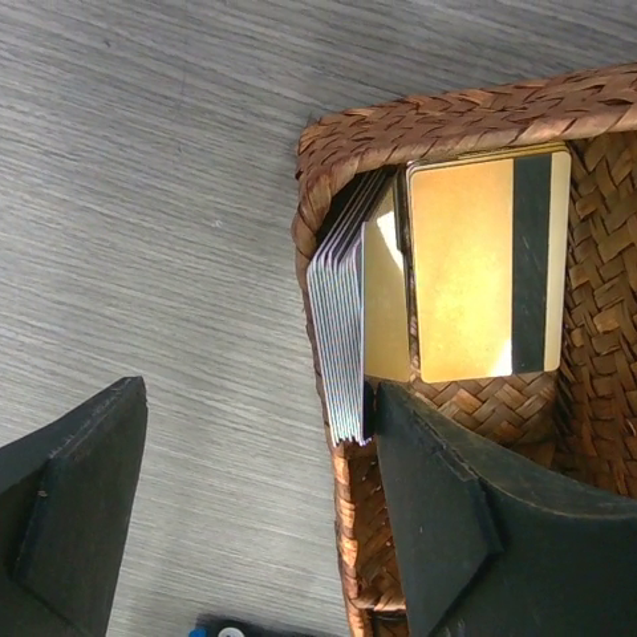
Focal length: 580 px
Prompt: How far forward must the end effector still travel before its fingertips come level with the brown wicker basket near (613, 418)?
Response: ~1.3 centimeters

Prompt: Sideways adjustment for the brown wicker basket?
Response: Right by 11.7 centimeters

